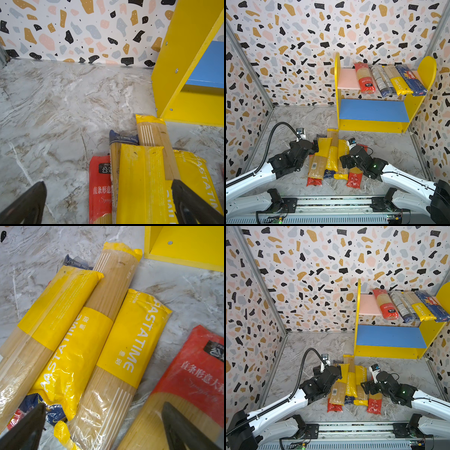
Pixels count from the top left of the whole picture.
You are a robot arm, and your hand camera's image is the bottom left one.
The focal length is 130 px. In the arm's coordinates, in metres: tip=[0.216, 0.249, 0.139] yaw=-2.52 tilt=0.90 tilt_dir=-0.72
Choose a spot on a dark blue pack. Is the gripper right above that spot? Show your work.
Dark blue pack: pixel (51, 412)
Where the gripper would land: (121, 402)
Error right in the image ≈ -0.114 m
Error up in the image ≈ -0.015 m
Image right, in the arm's axes = (cos(yaw), sin(yaw)) = (cos(-2.52), sin(-2.52)) = (-0.813, -0.582)
Image up, in the arm's axes = (-sin(yaw), cos(yaw)) = (0.582, -0.813)
Move = error right × image right + error up × image up = -0.114 × (-0.813, -0.582) + (-0.015) × (0.582, -0.813) = (0.084, 0.079) m
New position = tip + move = (0.216, 0.249) + (0.084, 0.079) = (0.300, 0.328) m
Length of the move = √(0.084² + 0.079²) = 0.115 m
Lined up (within 0.02 m)? 0.115 ≥ 0.02, so no
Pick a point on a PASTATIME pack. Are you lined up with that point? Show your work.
PASTATIME pack: pixel (129, 346)
Where the gripper would land: (121, 402)
Error right in the image ≈ 0.018 m
Error up in the image ≈ 0.075 m
Image right, in the arm's axes = (cos(yaw), sin(yaw)) = (cos(-2.52), sin(-2.52)) = (-0.813, -0.582)
Image up, in the arm's axes = (-sin(yaw), cos(yaw)) = (0.582, -0.813)
Move = error right × image right + error up × image up = 0.018 × (-0.813, -0.582) + 0.075 × (0.582, -0.813) = (0.029, -0.071) m
New position = tip + move = (0.216, 0.249) + (0.029, -0.071) = (0.245, 0.178) m
Length of the move = √(0.029² + (-0.071)²) = 0.077 m
Lined up (within 0.02 m)? 0.077 ≥ 0.02, so no
